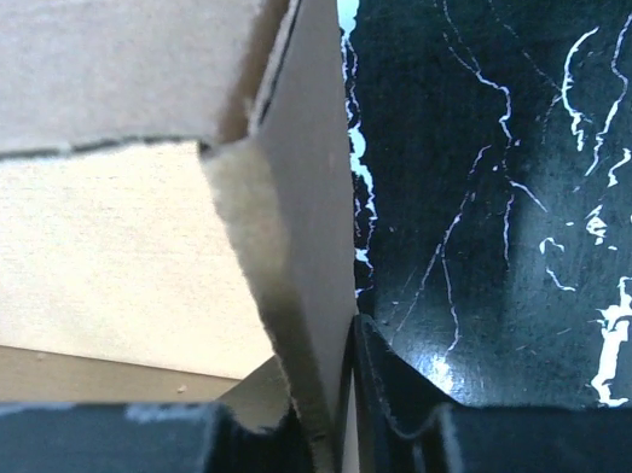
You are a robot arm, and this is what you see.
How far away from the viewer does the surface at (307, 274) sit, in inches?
2.9
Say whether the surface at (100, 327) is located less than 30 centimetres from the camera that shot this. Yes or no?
Yes
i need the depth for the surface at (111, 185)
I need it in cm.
16.2
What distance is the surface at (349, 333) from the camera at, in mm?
126
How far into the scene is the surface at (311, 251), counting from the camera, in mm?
78
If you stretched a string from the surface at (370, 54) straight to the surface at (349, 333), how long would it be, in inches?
4.3
